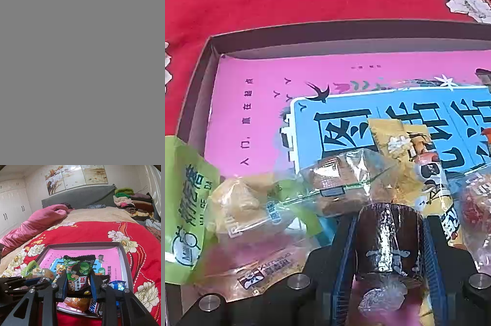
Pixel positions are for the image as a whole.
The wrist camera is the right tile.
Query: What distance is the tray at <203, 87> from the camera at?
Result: It's roughly 19.0 cm from the lens.
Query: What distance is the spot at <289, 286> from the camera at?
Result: It's roughly 8.2 cm from the lens.
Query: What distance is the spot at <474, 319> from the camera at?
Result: It's roughly 6.3 cm from the lens.
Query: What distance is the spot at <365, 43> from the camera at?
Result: It's roughly 23.4 cm from the lens.
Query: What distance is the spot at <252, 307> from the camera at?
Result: It's roughly 7.9 cm from the lens.
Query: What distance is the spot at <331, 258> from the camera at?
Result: It's roughly 9.4 cm from the lens.
